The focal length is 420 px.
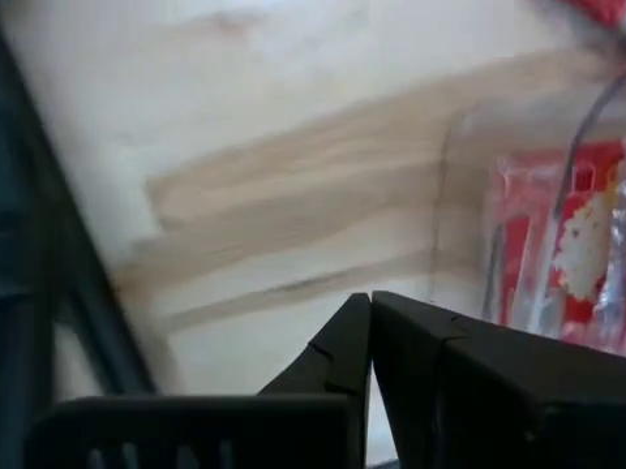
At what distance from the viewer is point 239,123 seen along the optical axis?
197mm

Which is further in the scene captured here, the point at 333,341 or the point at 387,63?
the point at 387,63

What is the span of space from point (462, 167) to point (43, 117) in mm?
198

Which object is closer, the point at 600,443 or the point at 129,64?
the point at 600,443

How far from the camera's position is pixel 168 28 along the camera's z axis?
0.179 metres

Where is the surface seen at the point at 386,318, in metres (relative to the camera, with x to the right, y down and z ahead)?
(0.015, 0.018, 0.087)

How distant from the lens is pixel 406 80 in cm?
20.1

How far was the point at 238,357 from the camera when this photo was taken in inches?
9.61

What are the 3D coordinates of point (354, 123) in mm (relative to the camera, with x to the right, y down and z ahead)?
(20, -54, 205)

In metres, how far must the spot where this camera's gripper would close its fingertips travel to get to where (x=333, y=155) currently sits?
0.116

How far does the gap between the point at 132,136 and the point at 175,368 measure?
0.128m

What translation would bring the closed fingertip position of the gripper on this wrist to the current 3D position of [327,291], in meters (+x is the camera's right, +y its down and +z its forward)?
(-0.006, 0.012, 0.129)

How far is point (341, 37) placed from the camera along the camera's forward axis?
7.48 inches

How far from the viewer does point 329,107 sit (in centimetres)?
20.0

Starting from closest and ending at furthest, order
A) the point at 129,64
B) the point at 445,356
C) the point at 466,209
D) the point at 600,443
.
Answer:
the point at 600,443 < the point at 445,356 < the point at 129,64 < the point at 466,209

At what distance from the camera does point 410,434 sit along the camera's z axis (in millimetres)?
73

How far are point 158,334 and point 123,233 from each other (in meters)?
0.059

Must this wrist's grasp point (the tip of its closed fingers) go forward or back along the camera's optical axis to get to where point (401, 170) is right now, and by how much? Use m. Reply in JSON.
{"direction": "forward", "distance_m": 0.108}

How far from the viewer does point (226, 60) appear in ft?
0.612

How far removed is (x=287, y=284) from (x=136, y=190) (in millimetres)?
89

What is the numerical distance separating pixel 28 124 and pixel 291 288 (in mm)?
140

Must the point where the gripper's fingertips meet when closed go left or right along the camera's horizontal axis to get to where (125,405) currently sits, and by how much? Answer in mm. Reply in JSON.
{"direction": "left", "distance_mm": 31}

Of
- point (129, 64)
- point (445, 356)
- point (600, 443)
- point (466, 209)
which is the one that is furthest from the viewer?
point (466, 209)

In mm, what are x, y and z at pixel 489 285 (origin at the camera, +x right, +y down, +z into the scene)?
(105, 31, 245)

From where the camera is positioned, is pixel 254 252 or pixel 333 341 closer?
pixel 333 341

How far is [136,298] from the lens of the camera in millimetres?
220

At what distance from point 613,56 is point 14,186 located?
284mm
